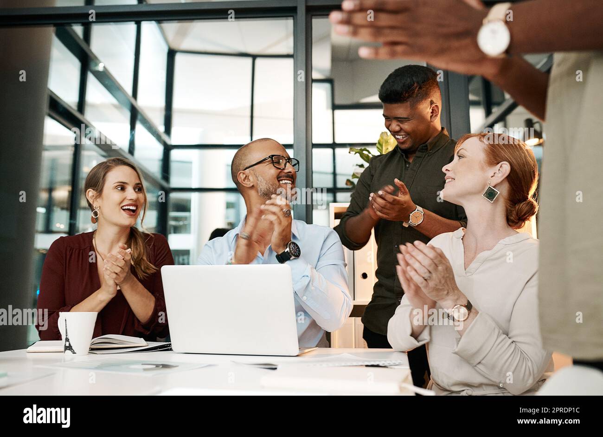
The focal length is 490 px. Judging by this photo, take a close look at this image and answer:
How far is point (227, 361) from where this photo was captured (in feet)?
4.31

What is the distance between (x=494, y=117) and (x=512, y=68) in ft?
7.59

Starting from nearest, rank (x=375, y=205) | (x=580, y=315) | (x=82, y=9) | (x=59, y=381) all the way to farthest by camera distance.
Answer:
(x=580, y=315) < (x=59, y=381) < (x=375, y=205) < (x=82, y=9)

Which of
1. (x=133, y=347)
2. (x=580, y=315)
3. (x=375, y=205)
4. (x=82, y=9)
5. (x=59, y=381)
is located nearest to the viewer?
(x=580, y=315)

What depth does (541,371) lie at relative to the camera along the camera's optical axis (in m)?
1.34

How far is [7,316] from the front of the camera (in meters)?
3.01

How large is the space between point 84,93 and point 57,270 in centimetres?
134

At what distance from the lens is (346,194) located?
10.1ft

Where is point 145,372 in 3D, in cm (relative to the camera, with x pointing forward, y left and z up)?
(109, 35, -34)

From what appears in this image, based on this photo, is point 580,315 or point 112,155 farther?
point 112,155

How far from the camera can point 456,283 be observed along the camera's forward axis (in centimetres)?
144

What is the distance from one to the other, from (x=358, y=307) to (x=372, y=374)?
208 centimetres

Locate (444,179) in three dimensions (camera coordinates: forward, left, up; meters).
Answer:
(2.30, -0.67, 0.18)

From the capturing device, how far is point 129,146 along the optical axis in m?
2.96

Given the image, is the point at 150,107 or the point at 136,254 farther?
the point at 150,107

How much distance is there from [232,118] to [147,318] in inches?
53.2

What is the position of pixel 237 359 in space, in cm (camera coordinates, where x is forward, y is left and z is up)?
(135, 18, -39)

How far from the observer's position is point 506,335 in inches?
57.1

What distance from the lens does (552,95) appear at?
2.78 ft

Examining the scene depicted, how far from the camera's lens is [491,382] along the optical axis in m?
1.40

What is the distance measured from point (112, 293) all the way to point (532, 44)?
1.75 m

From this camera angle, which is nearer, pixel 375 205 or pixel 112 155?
pixel 375 205

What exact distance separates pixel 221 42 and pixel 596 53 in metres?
2.56
